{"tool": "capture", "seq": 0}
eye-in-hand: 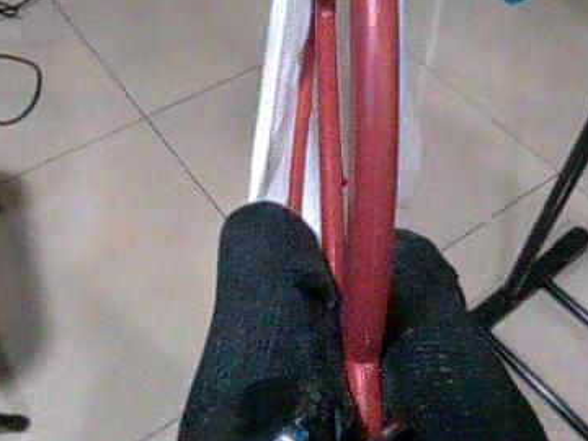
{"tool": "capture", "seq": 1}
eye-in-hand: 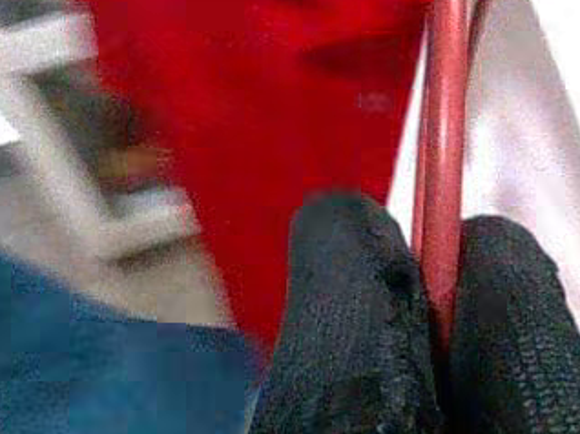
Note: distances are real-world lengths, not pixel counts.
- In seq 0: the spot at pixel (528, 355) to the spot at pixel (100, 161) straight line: 0.78 metres
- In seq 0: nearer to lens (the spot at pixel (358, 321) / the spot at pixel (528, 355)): the spot at pixel (358, 321)
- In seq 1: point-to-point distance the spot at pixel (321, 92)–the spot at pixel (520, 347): 0.38 metres
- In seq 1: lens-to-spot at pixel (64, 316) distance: 0.41 metres
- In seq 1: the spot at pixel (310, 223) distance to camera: 0.08 metres
